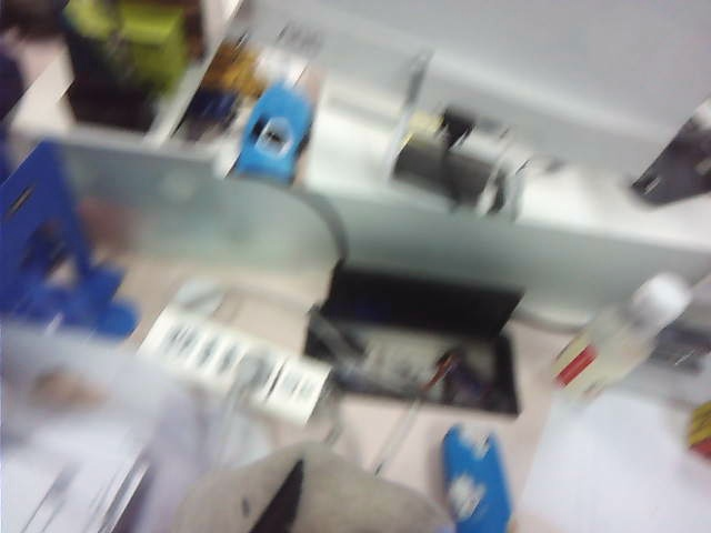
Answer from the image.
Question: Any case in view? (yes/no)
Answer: yes

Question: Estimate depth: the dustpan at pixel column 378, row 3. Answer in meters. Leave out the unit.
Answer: no dustpan in this image

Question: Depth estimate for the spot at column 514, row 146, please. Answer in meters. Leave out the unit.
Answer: 0.64

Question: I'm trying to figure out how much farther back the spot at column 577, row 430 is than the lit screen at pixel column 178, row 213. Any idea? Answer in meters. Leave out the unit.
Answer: not in this picture

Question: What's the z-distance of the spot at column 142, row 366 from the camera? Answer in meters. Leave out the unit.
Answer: 0.52

